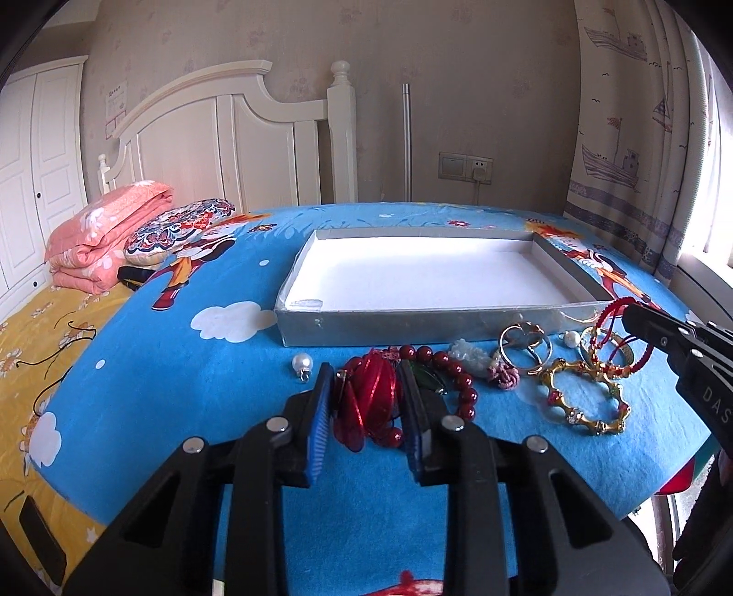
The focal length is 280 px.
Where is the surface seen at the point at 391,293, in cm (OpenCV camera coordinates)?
(2.4, -0.7, 25.6)

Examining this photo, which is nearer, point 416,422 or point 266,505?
point 266,505

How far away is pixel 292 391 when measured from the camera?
16.8 cm

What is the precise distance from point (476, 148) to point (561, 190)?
33.0 cm

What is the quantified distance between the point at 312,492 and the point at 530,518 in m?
0.103

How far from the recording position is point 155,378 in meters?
0.169

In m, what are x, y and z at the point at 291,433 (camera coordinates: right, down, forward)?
(-0.022, 0.038, 0.074)

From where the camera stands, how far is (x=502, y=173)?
76.4 cm

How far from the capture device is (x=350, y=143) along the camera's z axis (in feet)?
2.516

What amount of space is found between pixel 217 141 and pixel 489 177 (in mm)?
974

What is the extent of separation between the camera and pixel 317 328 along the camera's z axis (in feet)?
0.627

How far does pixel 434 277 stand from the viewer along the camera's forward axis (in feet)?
0.915

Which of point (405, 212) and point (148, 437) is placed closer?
point (148, 437)

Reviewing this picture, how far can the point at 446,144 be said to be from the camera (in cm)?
76.0

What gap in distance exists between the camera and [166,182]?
946 millimetres

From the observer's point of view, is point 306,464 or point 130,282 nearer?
point 306,464

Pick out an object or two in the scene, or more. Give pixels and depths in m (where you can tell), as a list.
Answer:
- pink knot (505, 378): 0.155 m
- pearl (302, 361): 0.176 m
- red ribbon flower clip (366, 398): 0.096 m
- jewelled gold bangle (587, 398)
- silver tray (412, 322): 0.188 m

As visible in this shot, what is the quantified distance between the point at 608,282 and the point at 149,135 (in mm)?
1609
